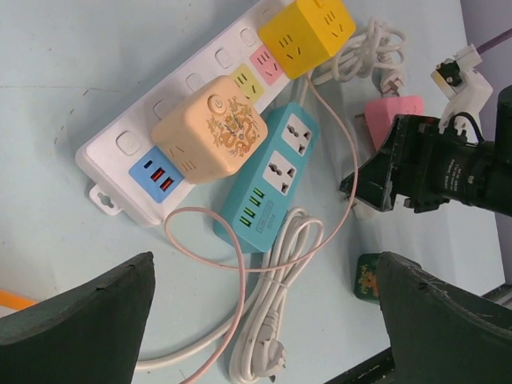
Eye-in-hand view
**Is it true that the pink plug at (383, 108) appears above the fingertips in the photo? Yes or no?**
yes

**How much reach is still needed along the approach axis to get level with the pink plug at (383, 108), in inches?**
12.4 inches

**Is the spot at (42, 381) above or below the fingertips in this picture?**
below

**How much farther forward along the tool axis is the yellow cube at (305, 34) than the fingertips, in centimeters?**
26.3 centimeters

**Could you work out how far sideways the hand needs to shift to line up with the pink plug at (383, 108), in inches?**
right 5.6 inches

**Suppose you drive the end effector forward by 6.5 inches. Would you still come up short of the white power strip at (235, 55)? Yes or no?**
yes

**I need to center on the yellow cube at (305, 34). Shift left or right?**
right

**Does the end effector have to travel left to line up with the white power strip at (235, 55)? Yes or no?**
yes

